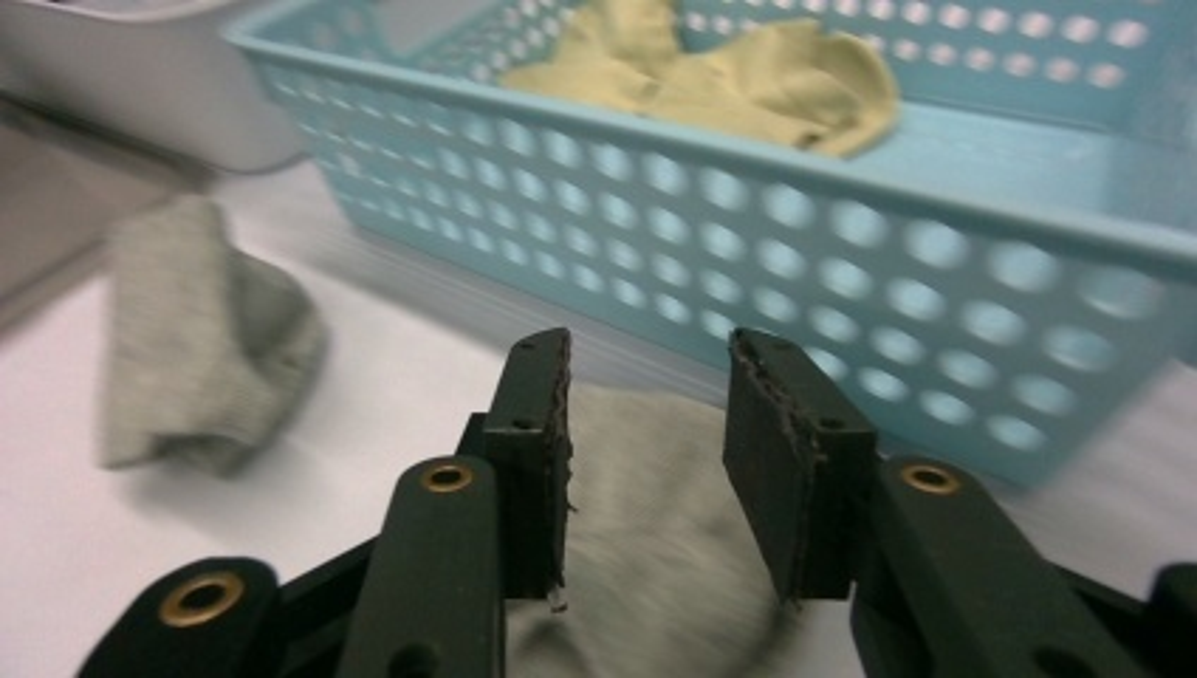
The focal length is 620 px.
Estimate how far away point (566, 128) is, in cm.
15.1
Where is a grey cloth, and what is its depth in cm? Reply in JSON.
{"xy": [218, 329], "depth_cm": 17.3}
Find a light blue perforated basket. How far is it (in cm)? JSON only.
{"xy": [969, 261], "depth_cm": 11.7}
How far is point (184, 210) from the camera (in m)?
0.189
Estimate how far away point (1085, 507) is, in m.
0.150
